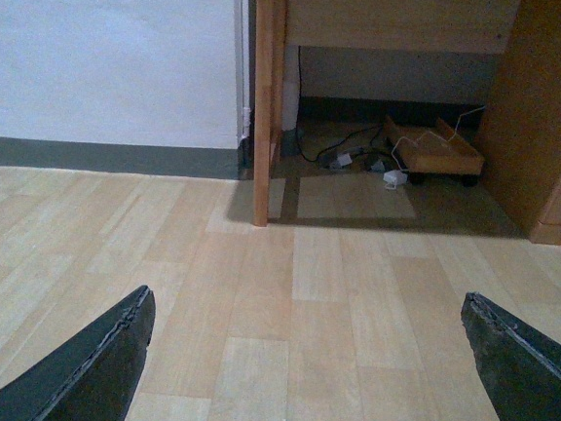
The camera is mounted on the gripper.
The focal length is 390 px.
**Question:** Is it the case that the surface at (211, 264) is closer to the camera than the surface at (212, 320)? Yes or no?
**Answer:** No

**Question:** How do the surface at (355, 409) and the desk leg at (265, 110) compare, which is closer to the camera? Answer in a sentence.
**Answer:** The surface at (355, 409) is nearer the lens.

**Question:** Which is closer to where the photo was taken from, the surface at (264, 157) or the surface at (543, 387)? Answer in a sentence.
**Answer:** The surface at (543, 387) is the nearer one.

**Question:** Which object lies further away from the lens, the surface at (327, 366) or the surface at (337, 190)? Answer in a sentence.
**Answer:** The surface at (337, 190), it's more distant.

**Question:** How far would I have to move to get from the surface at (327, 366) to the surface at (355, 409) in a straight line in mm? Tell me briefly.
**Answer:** Close to 89 mm.

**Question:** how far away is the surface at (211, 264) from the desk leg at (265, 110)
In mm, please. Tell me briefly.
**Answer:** Best guess: 383 mm.

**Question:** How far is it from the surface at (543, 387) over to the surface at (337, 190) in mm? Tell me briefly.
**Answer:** About 1239 mm, straight-line.

